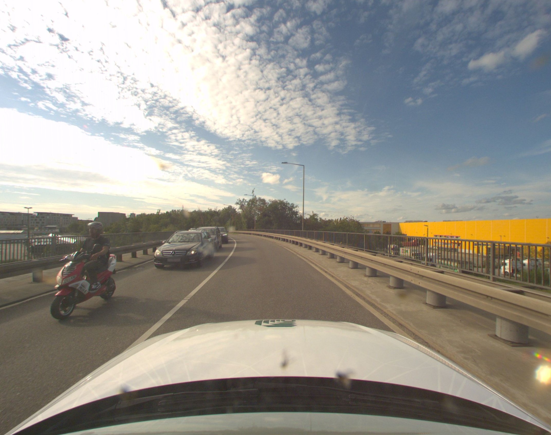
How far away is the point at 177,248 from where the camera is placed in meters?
9.23

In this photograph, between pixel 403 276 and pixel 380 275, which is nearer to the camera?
pixel 403 276

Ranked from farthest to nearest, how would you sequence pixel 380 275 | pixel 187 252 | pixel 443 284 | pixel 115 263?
pixel 187 252 > pixel 380 275 > pixel 115 263 > pixel 443 284

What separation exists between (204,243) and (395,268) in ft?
25.7

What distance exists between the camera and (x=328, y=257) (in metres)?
10.9

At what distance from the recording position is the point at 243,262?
1076cm

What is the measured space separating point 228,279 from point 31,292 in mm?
4676

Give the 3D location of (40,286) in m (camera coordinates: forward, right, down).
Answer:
(6.41, -6.16, 1.79)

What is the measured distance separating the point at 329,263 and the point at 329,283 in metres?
2.88

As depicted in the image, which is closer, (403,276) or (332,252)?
(403,276)

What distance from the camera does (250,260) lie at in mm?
11305

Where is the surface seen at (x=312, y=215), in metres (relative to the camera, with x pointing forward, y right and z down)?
(72.42, 10.73, -0.43)

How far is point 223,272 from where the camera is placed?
27.8ft

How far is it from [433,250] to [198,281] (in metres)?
7.65

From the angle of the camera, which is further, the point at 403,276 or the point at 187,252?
the point at 187,252

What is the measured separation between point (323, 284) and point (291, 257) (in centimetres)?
561

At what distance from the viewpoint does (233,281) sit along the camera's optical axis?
6956mm

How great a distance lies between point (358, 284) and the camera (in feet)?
19.8

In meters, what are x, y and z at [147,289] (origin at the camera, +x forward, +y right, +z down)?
(6.29, -3.26, 1.82)

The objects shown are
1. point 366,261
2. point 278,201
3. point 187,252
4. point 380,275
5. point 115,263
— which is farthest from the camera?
point 278,201

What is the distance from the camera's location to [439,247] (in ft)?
26.7

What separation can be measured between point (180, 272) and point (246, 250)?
25.3ft

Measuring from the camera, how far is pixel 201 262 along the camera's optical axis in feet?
32.6
